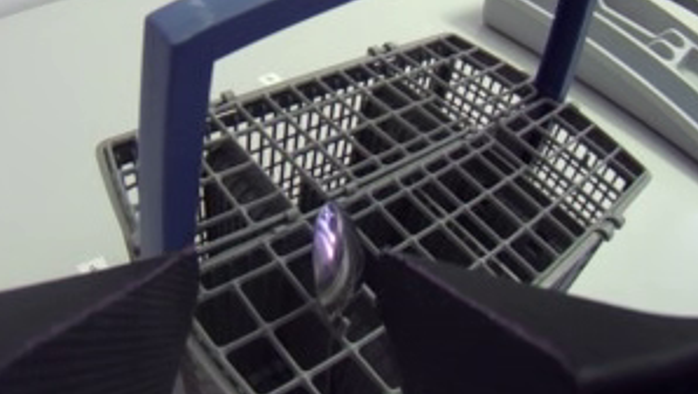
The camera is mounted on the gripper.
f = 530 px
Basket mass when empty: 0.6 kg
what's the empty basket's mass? 0.6 kg
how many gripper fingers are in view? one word Two
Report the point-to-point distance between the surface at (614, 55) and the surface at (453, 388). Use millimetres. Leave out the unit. 584
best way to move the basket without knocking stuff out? Lift it by the handle and keep it level.
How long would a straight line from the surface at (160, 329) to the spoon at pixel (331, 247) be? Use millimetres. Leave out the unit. 67
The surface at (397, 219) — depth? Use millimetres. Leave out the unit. 200
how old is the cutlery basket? Can't tell its age from a photo.
